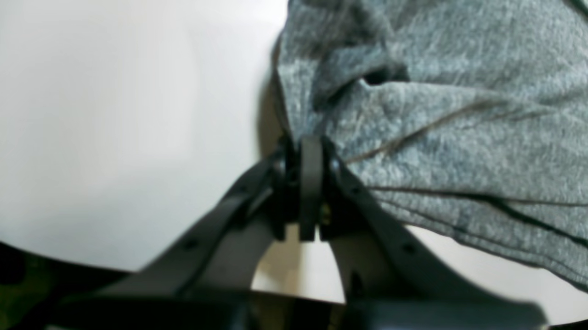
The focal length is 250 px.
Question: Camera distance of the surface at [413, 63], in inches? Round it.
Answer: About 7 in.

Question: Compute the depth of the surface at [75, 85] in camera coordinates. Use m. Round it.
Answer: Roughly 0.13 m from the viewpoint.

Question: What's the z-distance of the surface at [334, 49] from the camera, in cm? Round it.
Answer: The depth is 14 cm.

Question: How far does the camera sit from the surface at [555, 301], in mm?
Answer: I'd say 197 mm.

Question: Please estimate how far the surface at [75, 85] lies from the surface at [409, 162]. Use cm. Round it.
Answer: 19 cm

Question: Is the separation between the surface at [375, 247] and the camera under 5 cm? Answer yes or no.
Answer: no

